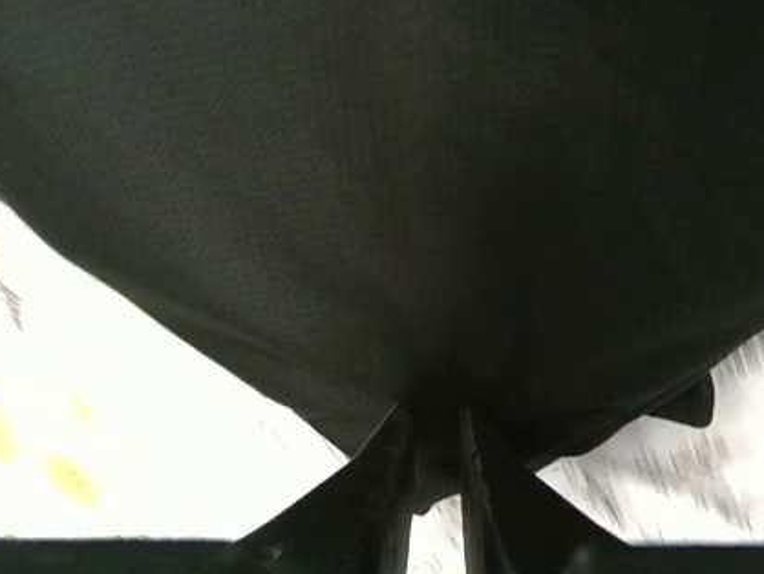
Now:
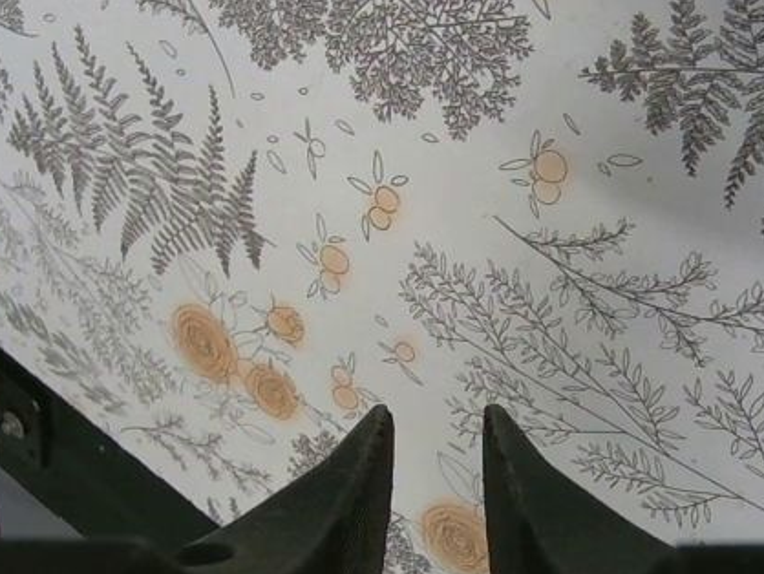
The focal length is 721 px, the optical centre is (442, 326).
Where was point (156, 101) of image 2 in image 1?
out of view
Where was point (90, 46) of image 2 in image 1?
out of view
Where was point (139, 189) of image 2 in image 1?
out of view
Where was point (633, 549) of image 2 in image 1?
on the gripper
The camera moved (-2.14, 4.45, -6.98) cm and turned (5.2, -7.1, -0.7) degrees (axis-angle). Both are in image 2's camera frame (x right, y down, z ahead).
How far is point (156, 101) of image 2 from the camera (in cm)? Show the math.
Same point in image 1: out of view, so can't triangulate
Estimated depth ~ 28.0 cm
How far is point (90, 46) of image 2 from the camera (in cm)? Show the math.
Same point in image 1: out of view, so can't triangulate
Estimated depth ~ 28.5 cm
